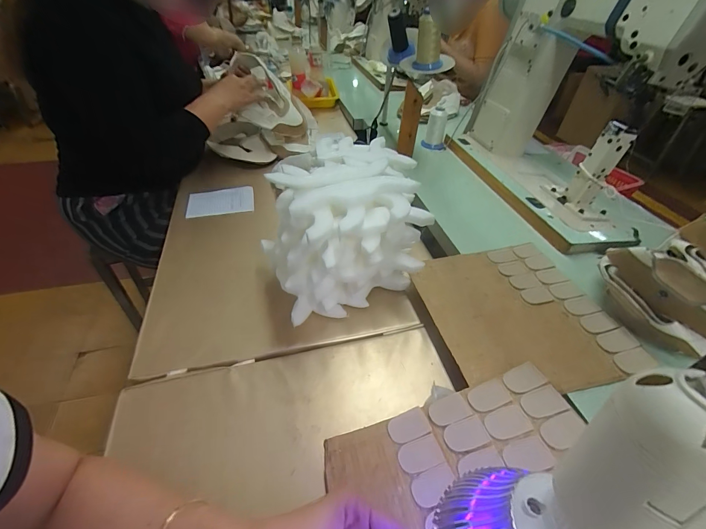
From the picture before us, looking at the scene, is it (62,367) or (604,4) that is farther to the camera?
(62,367)

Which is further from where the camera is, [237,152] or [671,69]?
[237,152]

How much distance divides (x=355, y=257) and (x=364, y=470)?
284 mm

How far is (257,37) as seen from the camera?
5.423 feet

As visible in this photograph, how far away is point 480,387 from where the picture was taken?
1.389 feet

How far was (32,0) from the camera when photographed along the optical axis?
580 mm

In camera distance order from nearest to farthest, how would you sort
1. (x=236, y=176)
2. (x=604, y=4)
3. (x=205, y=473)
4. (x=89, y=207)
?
(x=205, y=473)
(x=604, y=4)
(x=89, y=207)
(x=236, y=176)

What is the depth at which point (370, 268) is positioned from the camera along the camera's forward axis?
0.509 m

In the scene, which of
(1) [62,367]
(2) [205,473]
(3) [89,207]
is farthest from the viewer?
(1) [62,367]

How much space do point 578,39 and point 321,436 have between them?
3.142 ft

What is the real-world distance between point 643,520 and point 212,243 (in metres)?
0.744

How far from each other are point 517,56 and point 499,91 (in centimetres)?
8.2

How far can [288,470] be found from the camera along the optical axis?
0.382 metres

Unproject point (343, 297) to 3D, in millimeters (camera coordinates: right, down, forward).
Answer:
(-16, 53, 538)

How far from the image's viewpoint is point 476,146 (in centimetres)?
94.1

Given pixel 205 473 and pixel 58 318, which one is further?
pixel 58 318

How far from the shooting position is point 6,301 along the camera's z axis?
126.1 centimetres

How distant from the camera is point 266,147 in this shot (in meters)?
0.952

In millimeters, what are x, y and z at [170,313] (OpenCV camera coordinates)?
(-320, 87, 588)

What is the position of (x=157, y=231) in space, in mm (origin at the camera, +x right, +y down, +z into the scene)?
(-488, -81, 836)

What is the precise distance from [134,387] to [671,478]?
0.532m

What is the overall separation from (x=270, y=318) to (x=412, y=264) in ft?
0.820

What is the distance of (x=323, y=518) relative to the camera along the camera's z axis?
23.3 centimetres
